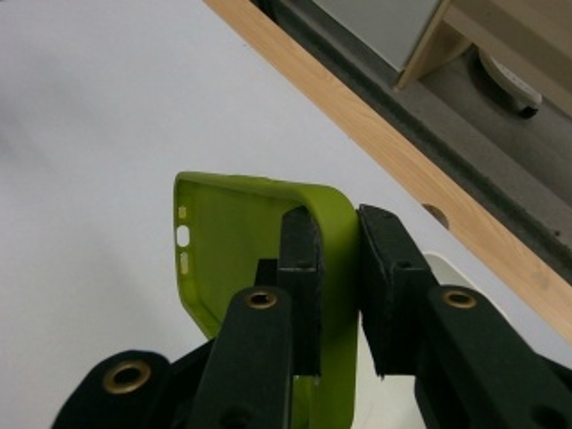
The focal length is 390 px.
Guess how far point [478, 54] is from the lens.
The distance between the camera and point [478, 54] comes out to 1.88 meters.
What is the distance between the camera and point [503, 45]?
The scene depth at point [503, 45] is 1.25 meters.
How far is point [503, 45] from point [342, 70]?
The segment joining point [503, 45] and point [342, 70] has a length of 0.62 meters.
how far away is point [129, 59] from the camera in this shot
In this image, the depth of point [129, 59] is roughly 0.49 meters.
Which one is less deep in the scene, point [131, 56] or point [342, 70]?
Measured from the camera, the closer of point [131, 56] and point [342, 70] is point [131, 56].
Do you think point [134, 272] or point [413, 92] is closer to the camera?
Looking at point [134, 272] and point [413, 92], what sits nearer the lens is point [134, 272].
